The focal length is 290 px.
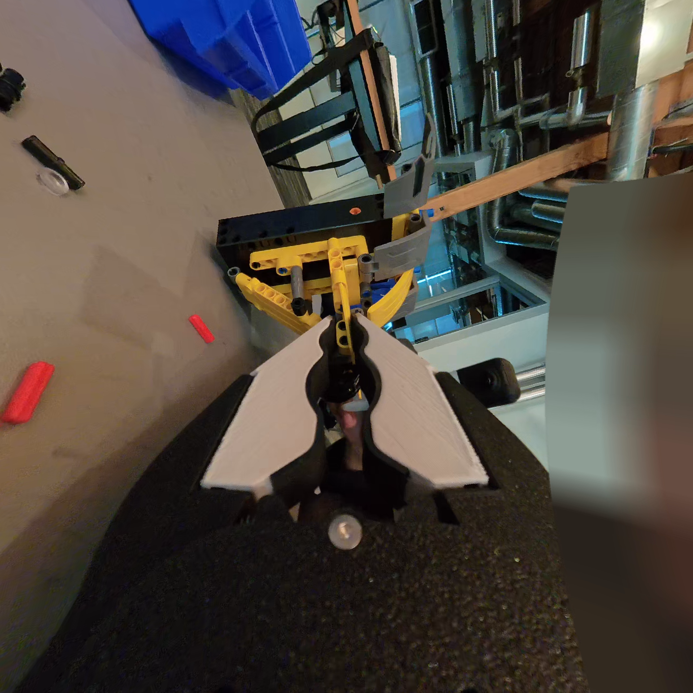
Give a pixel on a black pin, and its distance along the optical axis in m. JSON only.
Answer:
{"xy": [52, 162], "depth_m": 0.096}

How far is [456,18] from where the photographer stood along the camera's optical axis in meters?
3.665

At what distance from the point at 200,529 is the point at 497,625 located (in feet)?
0.170

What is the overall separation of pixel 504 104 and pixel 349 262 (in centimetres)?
484.7

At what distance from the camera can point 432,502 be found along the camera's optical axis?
6.0cm

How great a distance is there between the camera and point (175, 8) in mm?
181

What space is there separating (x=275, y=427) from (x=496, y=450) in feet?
0.182

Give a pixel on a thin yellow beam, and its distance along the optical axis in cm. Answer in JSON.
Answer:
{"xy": [343, 296], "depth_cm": 14.1}

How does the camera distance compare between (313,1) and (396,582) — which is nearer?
(396,582)

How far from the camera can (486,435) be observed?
0.245 feet

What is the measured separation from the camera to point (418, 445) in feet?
0.237

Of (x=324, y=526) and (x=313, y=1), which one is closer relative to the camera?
(x=324, y=526)

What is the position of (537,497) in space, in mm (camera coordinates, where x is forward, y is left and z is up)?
(61, -40, -32)

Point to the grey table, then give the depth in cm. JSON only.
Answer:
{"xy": [113, 261], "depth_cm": 11.2}

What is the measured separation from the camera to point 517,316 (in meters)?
2.978

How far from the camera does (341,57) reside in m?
1.128

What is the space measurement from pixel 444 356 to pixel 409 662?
3.230m

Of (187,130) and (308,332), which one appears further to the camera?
(187,130)

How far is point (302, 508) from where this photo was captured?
0.715 ft

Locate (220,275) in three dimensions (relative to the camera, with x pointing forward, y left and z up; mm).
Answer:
(189, 82, 46)
